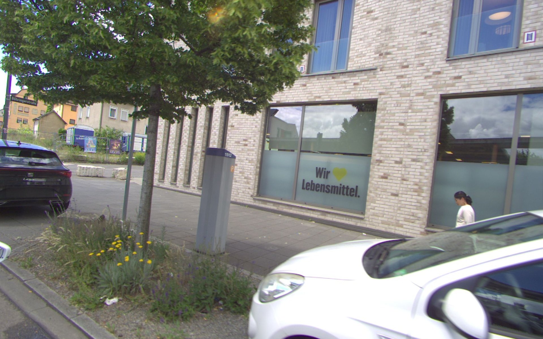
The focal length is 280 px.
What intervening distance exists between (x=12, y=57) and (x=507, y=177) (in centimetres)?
888

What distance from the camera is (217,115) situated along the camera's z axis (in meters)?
11.1

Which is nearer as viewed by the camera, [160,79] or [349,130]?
[160,79]

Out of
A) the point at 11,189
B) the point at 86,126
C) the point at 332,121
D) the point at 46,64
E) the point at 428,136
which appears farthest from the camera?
the point at 86,126

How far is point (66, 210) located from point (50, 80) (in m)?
3.36

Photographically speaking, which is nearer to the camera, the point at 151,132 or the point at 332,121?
the point at 151,132

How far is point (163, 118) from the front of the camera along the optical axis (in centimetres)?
355

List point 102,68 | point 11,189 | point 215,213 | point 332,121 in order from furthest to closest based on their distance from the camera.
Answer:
point 332,121
point 11,189
point 215,213
point 102,68

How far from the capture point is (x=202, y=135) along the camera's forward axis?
1151 centimetres

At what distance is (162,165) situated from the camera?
1305cm

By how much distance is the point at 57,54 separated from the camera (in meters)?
2.67

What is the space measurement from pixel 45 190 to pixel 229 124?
6302 mm

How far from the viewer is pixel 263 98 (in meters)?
3.53

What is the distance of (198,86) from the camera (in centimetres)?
335

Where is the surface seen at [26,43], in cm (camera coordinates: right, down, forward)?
(-255, -133, 289)

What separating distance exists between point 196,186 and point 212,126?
8.06ft

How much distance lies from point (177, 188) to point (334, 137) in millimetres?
7151

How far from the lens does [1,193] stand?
5.01m

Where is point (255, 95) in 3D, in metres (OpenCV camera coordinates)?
(-0.21, -0.95, 3.38)

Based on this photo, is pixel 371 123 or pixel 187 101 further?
pixel 371 123

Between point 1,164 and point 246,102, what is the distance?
4.83 m

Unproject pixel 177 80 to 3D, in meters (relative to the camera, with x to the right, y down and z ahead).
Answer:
(-0.95, -0.92, 2.79)

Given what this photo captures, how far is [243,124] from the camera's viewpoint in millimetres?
10385
